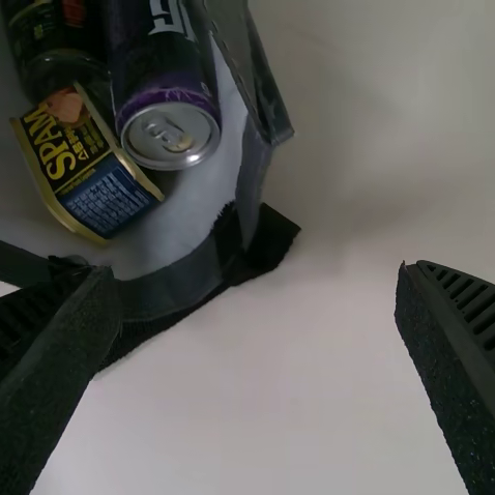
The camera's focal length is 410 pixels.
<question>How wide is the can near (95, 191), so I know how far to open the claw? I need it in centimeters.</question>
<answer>5.1 centimeters</answer>
